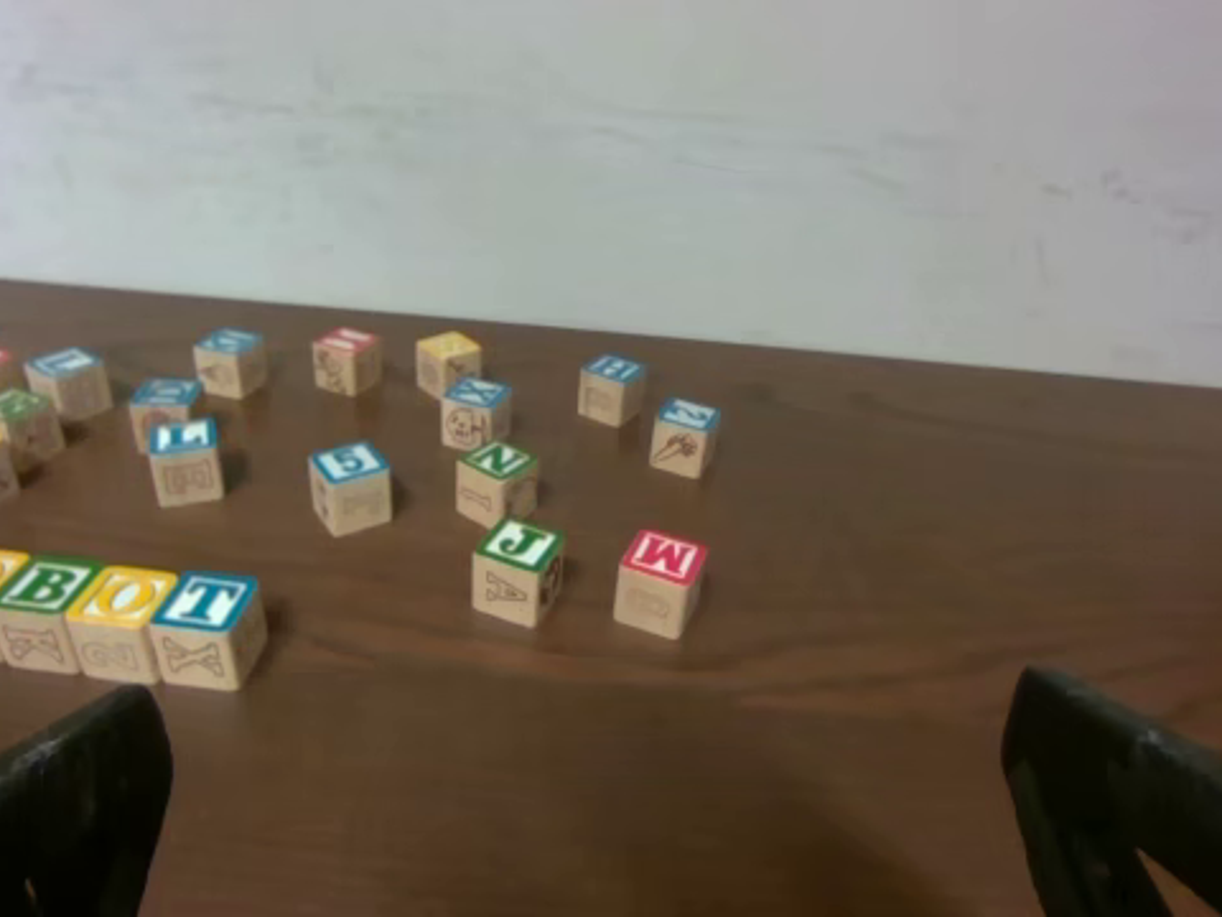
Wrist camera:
What gripper opening do I need for the B-sided cube at (x=207, y=627)?
0.041 metres
The B-sided cube at (x=207, y=627) is how far from the camera?
0.292 metres
